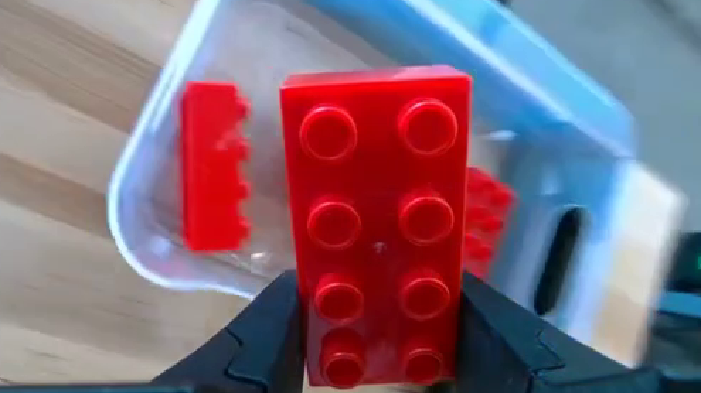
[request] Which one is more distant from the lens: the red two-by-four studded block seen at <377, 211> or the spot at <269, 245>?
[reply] spot at <269, 245>
